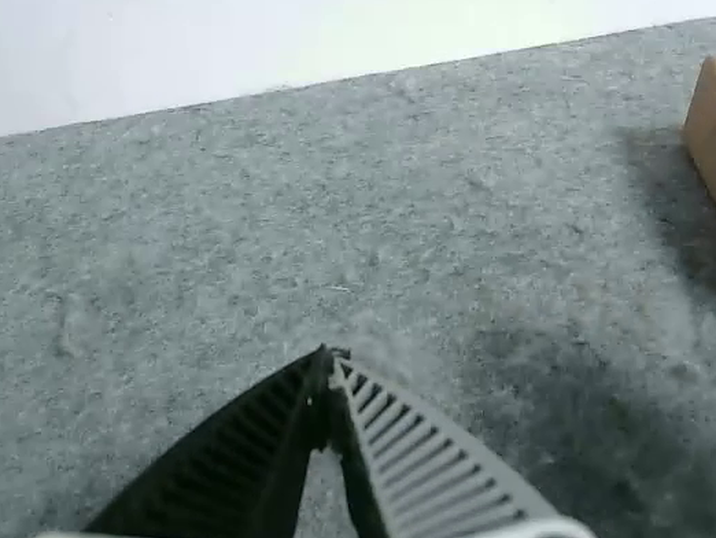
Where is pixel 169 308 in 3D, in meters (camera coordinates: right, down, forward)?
(-0.086, 0.018, 0.284)

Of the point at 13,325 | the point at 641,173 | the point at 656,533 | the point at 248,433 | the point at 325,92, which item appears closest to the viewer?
the point at 248,433

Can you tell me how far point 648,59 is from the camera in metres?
0.433

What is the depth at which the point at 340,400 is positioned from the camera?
0.120 metres

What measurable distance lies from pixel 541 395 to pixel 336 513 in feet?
0.284

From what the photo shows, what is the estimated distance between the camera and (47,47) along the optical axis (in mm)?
396

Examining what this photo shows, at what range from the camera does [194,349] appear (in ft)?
0.867

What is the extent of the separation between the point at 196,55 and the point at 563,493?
0.352 m

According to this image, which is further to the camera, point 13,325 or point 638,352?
point 13,325

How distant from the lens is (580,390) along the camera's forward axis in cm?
23.1

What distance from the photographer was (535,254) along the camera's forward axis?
11.38 inches

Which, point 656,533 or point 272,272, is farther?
point 272,272

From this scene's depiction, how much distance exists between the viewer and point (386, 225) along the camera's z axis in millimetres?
315

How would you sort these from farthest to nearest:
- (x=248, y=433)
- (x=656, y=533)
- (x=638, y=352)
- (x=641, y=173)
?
1. (x=641, y=173)
2. (x=638, y=352)
3. (x=656, y=533)
4. (x=248, y=433)

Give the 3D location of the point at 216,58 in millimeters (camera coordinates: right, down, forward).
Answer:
(-96, -143, 422)

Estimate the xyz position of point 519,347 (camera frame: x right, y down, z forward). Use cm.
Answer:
(6.5, 3.2, 24.8)

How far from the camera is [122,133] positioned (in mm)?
413

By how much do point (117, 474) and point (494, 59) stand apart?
370 millimetres

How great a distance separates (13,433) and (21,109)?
0.261 metres

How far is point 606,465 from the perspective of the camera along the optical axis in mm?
208

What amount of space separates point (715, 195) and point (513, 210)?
0.099m

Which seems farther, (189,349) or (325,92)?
(325,92)

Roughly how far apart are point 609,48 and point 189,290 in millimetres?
350
